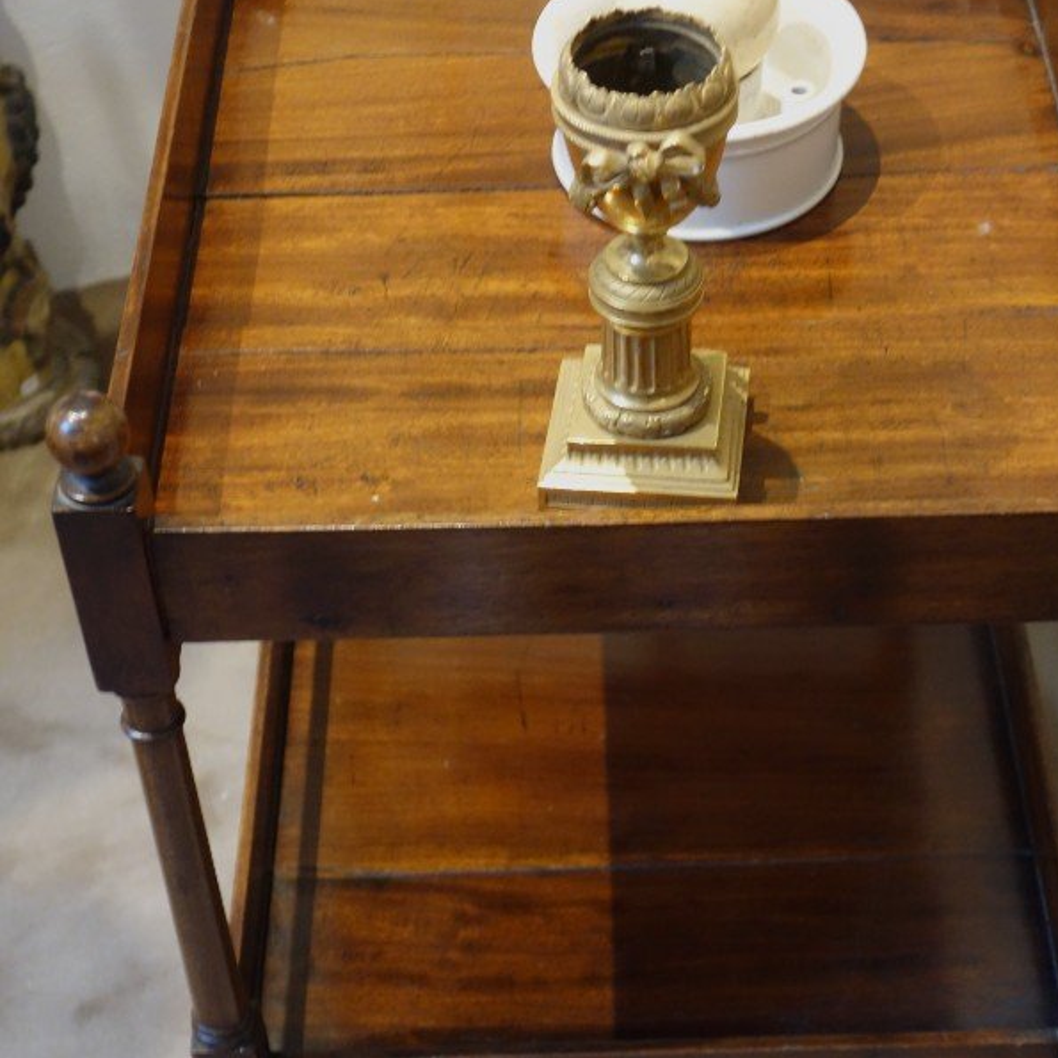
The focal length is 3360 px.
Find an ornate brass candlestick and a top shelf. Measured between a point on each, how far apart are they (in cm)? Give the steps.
Ornate brass candlestick: at (644, 271), depth ≈ 128.9 cm
Top shelf: at (472, 251), depth ≈ 144.4 cm
Gap in the image plane ≈ 8.1 cm
Depth gap = 144.4 - 128.9 = 15.5 cm
Total distance = √(gap in the image plane² + depth gap²) = √(8.1² + 15.5²) = 17.5 cm
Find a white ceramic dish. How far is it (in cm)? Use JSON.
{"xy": [772, 98], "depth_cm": 146.9}
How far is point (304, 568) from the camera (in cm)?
128.8
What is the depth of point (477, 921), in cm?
157.2
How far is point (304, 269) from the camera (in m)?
1.437
